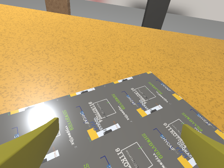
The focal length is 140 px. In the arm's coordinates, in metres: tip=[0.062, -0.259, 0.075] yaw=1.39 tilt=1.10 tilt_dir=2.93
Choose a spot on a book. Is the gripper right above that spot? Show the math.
Book: pixel (114, 126)
Where the gripper would land if it went straight down: (116, 141)
Offset right in the picture: about -0.003 m
Offset up in the picture: about 0.015 m
Picture right, in the arm's axes = (cos(yaw), sin(yaw)) = (cos(1.39), sin(1.39)) = (0.180, 0.984)
Picture up, in the arm's axes = (-sin(yaw), cos(yaw)) = (-0.984, 0.180)
Move = offset right * picture right + offset up * picture up = -0.003 * (0.180, 0.984) + 0.015 * (-0.984, 0.180) = (-0.015, 0.000) m
Goal = tip + move = (0.062, -0.259) + (-0.015, 0.000) = (0.047, -0.259) m
Distance to move = sqrt((-0.015)^2 + 0.000^2) = 0.015 m
Lined up (within 0.02 m)? 0.015 < 0.02, so yes
